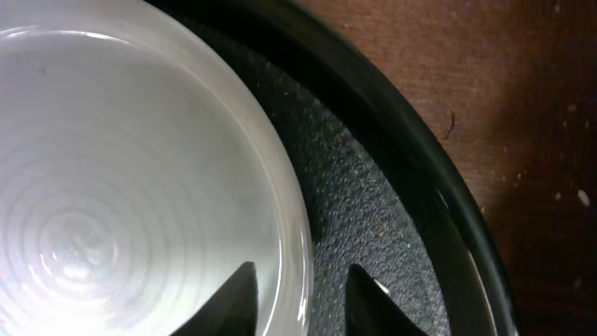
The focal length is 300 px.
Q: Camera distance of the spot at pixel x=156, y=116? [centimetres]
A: 11.1 centimetres
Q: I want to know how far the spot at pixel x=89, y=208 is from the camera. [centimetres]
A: 11.6 centimetres
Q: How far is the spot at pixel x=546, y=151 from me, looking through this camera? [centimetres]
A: 10.9 centimetres
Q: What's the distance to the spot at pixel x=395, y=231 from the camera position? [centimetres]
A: 11.1 centimetres
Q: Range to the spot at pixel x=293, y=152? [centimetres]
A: 11.2 centimetres
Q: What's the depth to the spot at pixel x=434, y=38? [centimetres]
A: 10.9 centimetres
